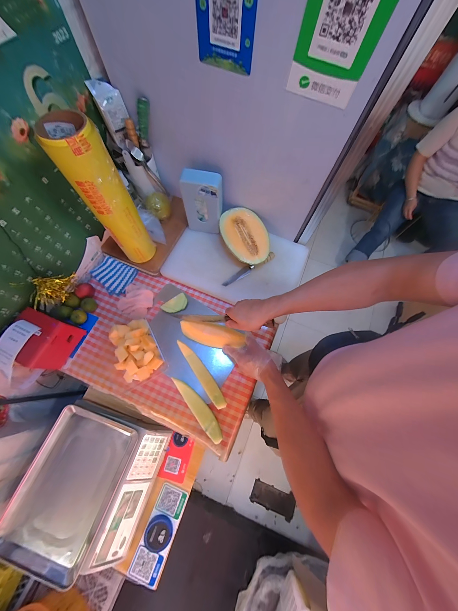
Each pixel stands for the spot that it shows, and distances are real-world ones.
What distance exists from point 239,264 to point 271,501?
1387 millimetres

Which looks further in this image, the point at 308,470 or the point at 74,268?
the point at 74,268

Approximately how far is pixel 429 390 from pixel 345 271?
0.22 m

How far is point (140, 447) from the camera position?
0.60m

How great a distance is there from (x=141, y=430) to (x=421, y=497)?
2.086ft

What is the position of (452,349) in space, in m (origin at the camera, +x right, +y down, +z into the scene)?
(0.235, 0.046, 0.211)

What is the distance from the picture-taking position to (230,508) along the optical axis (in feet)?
3.75

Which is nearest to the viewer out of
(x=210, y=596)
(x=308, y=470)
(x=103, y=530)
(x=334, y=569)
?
(x=334, y=569)

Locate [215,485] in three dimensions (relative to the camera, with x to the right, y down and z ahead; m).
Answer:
(-0.081, 1.063, 1.186)

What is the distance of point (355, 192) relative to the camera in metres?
1.74

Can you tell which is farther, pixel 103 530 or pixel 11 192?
pixel 103 530

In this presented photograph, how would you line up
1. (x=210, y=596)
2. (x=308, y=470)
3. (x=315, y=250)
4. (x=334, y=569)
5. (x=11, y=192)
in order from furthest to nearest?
(x=315, y=250) > (x=210, y=596) > (x=11, y=192) > (x=308, y=470) > (x=334, y=569)

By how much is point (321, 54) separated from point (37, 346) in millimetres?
842

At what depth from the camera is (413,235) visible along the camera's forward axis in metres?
1.65

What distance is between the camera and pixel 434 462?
17.8 cm

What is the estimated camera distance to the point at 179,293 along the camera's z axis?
672 mm

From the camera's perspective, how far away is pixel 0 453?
50.8 cm

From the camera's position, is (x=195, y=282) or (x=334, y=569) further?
(x=195, y=282)

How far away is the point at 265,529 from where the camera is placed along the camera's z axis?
109.7 centimetres

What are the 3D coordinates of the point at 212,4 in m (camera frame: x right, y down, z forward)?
(-0.029, -0.522, 0.349)

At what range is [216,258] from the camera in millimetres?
702

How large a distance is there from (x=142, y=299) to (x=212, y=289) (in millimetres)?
219

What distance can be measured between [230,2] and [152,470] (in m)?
1.08
